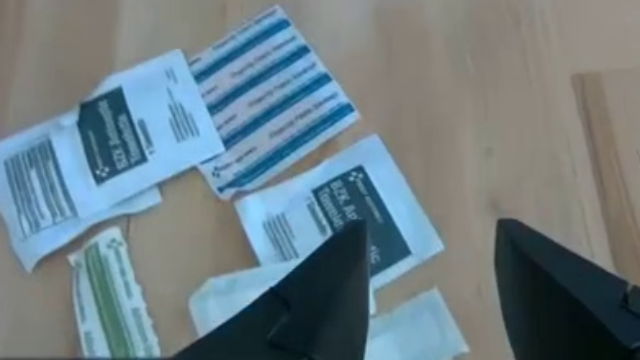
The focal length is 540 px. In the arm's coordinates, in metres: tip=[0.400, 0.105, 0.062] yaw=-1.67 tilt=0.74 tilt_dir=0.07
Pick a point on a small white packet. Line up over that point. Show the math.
Small white packet: at (354, 187)
Where the gripper would land: (457, 290)
Error right in the picture ≈ -0.035 m
Error up in the picture ≈ 0.036 m
Picture right, in the arm's axes = (cos(yaw), sin(yaw)) = (cos(-1.67), sin(-1.67)) = (-0.099, -0.995)
Picture up, in the arm's axes = (-sin(yaw), cos(yaw)) = (0.995, -0.099)
Move = error right * picture right + error up * picture up = -0.035 * (-0.099, -0.995) + 0.036 * (0.995, -0.099) = (0.039, 0.031) m
Goal = tip + move = (0.400, 0.105) + (0.039, 0.031) = (0.439, 0.136) m
Distance to move = sqrt(0.039^2 + 0.031^2) = 0.050 m
Lined up before the move (within 0.02 m)? 0.050 >= 0.02, so no
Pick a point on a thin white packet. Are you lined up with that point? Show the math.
Thin white packet: at (282, 108)
Where the gripper would land: (457, 290)
Error right in the picture ≈ -0.063 m
Error up in the picture ≈ 0.066 m
Picture right, in the arm's axes = (cos(yaw), sin(yaw)) = (cos(-1.67), sin(-1.67)) = (-0.099, -0.995)
Picture up, in the arm's axes = (-sin(yaw), cos(yaw)) = (0.995, -0.099)
Move = error right * picture right + error up * picture up = -0.063 * (-0.099, -0.995) + 0.066 * (0.995, -0.099) = (0.072, 0.056) m
Goal = tip + move = (0.400, 0.105) + (0.072, 0.056) = (0.472, 0.161) m
Distance to move = sqrt(0.072^2 + 0.056^2) = 0.091 m
Lined up (within 0.02 m)? 0.091 >= 0.02, so no
